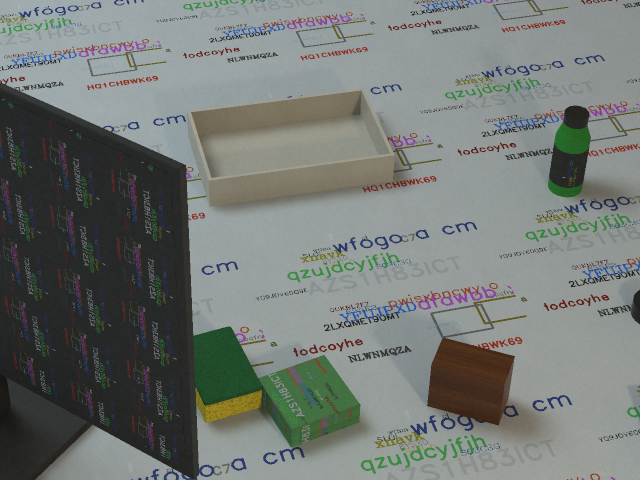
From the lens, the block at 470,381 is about 1.59m away.
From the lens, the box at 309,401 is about 1.60m away.
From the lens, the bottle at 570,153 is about 1.87m away.
